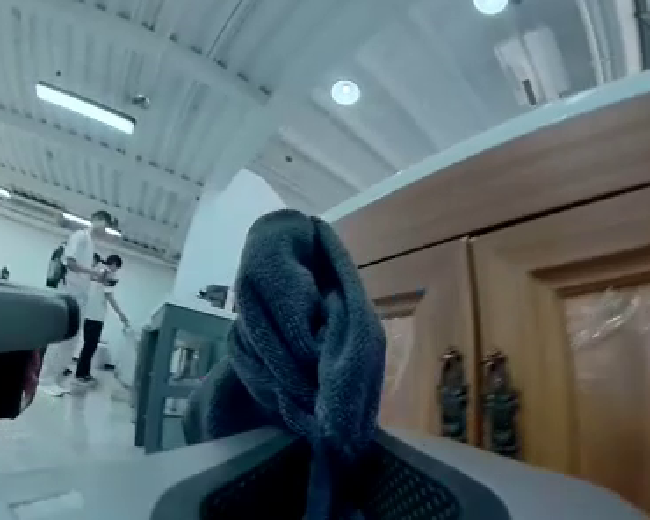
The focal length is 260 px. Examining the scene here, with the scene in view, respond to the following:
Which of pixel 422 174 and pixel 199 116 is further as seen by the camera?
pixel 199 116

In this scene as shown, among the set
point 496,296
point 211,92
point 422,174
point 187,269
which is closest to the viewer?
point 496,296

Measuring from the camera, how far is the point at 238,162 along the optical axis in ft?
9.73

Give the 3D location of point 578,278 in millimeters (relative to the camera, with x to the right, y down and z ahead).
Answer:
(152, 6, 121)

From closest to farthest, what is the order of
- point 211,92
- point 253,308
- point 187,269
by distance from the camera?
1. point 253,308
2. point 211,92
3. point 187,269

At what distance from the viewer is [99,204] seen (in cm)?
419.0

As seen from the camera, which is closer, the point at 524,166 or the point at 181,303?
the point at 524,166

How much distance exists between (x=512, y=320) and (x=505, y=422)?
0.208 feet

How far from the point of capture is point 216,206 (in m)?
3.56

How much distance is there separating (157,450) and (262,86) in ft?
9.19

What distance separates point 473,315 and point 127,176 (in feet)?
15.94

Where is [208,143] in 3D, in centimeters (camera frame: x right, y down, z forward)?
(-140.2, -143.0, 302.2)

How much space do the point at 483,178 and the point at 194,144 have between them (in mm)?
3614

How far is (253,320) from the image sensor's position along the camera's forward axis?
97 mm

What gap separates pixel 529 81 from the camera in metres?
3.31

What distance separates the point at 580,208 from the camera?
0.422 feet

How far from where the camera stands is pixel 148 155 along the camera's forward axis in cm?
318.5

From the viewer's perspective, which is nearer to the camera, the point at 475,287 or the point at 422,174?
the point at 475,287

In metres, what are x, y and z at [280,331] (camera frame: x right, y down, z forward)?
(-0.017, 0.026, 0.096)

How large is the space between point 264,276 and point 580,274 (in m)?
0.18

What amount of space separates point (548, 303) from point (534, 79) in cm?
588.2

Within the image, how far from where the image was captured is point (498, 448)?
0.11 meters

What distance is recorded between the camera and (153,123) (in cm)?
271.8
